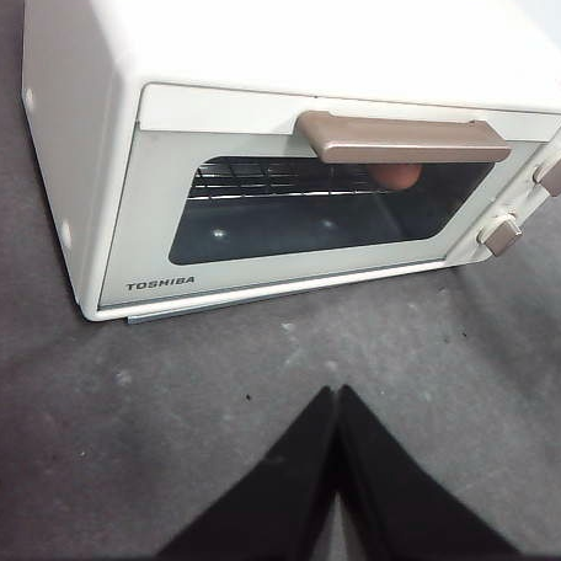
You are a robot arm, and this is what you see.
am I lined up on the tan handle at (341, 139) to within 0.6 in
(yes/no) No
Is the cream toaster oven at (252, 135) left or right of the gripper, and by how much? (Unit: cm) Left by 4.2 cm
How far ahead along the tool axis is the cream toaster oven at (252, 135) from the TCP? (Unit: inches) ~6.6 in
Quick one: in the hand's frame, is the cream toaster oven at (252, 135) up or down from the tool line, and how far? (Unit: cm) Up by 3.6 cm
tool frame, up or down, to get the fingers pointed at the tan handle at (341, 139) Up
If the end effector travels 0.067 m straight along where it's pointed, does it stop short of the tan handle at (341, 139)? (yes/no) Yes
